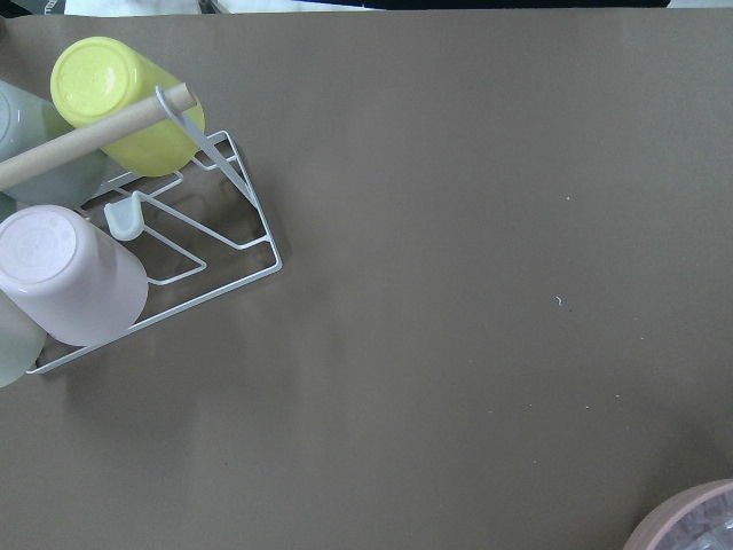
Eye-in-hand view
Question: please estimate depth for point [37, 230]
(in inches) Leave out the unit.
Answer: 11.8

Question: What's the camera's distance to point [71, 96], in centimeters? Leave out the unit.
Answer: 31.1

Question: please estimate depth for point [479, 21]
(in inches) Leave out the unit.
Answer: 18.8

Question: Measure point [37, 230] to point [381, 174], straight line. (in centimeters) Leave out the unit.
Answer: 26.2

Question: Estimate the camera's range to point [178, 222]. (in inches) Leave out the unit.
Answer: 18.2

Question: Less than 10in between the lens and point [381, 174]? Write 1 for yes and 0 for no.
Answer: 0

